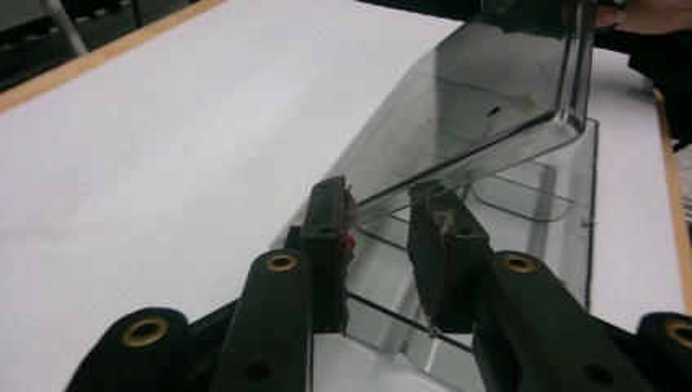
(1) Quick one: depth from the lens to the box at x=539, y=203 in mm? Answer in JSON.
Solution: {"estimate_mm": 231}
